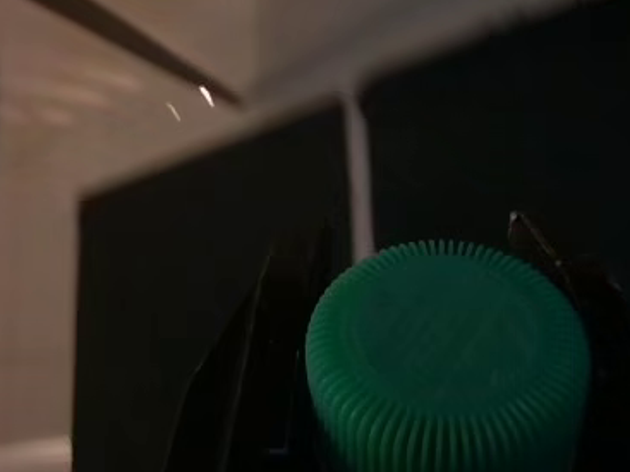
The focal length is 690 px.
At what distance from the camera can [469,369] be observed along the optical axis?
0.065m

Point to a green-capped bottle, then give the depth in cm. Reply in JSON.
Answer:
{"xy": [448, 387], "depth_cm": 6.4}

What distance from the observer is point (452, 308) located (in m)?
0.070

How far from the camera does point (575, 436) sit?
0.065 meters

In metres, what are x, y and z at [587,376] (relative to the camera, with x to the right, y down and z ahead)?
(0.027, 0.014, 0.066)

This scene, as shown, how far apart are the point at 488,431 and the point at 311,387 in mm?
18

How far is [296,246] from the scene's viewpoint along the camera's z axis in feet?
0.286

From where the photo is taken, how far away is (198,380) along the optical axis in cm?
7.4

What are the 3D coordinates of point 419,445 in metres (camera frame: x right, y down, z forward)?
(0.009, 0.019, 0.061)

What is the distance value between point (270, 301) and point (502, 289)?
26mm

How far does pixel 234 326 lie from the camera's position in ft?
0.259

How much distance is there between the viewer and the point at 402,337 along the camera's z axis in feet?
0.224

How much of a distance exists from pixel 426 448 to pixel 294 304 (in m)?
0.024

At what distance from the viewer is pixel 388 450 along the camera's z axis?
2.44 inches
